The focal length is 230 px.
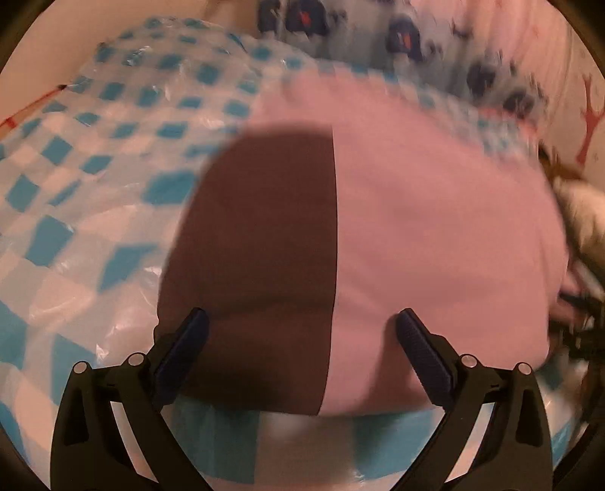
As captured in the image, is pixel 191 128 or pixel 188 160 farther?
pixel 191 128

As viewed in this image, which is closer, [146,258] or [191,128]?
[146,258]

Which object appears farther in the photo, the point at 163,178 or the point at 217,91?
the point at 217,91

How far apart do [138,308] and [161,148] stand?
0.874 feet

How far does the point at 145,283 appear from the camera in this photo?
138mm

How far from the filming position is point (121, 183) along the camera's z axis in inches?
7.82

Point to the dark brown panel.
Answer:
(271, 245)

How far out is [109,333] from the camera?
4.17 inches

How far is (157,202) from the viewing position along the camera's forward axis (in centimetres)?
19.6

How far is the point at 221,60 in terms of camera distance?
1.321 ft

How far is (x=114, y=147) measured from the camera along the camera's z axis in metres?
0.27

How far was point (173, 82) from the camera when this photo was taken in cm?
35.0

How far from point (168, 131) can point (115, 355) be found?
0.36 meters

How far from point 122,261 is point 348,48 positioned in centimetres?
96.1

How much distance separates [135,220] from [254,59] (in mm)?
588

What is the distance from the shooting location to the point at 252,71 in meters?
0.47

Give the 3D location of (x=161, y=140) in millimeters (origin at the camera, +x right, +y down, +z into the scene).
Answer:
(-224, -170, 299)

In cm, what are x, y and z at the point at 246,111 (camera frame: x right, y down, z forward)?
(-10.8, -26.7, 40.2)
